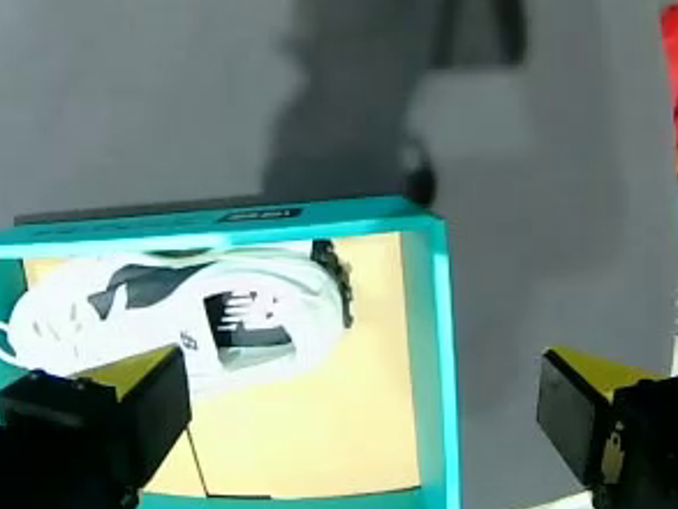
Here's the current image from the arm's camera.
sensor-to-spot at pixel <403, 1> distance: 36.6 centimetres
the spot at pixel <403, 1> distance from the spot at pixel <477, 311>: 27.5 centimetres
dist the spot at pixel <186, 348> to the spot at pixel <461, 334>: 23.5 centimetres
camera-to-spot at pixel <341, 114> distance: 38.5 centimetres
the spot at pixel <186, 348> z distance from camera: 31.6 centimetres
